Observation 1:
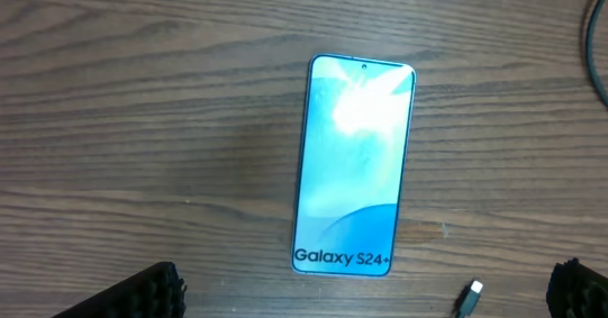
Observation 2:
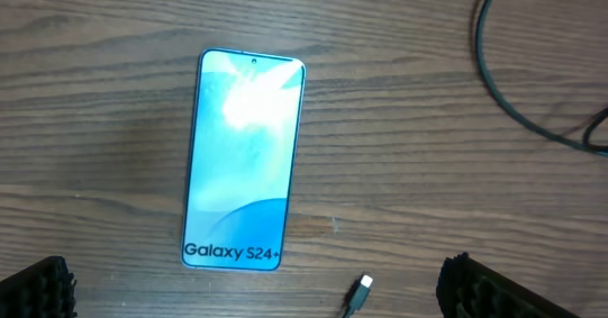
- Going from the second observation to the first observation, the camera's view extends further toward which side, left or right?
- Left
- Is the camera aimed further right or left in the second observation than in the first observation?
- Right
